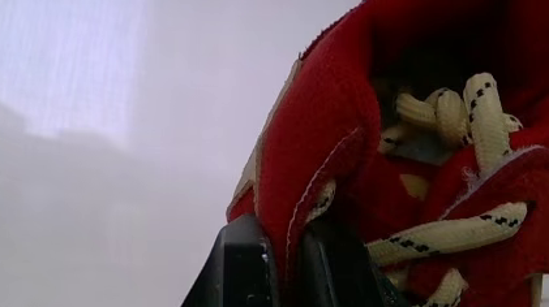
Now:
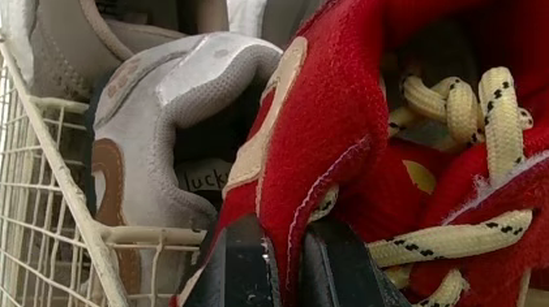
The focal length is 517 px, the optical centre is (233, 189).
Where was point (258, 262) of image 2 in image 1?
on the gripper
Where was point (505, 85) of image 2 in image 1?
moved
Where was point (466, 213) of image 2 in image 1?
on the gripper
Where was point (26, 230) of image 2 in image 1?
out of view
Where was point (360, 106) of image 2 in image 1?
on the gripper
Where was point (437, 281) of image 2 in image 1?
on the gripper
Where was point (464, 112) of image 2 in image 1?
moved
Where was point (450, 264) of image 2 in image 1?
on the gripper
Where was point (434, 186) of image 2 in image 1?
on the gripper
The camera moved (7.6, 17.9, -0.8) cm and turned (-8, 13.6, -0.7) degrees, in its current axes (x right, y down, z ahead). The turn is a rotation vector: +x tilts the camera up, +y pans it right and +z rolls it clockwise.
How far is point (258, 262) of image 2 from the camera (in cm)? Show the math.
Same point in image 1: it moves with the camera, so can't triangulate
Depth by eye: about 7.4 cm
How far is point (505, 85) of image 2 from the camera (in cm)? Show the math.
Same point in image 1: it moved, so can't triangulate
Depth by eye: about 9.1 cm
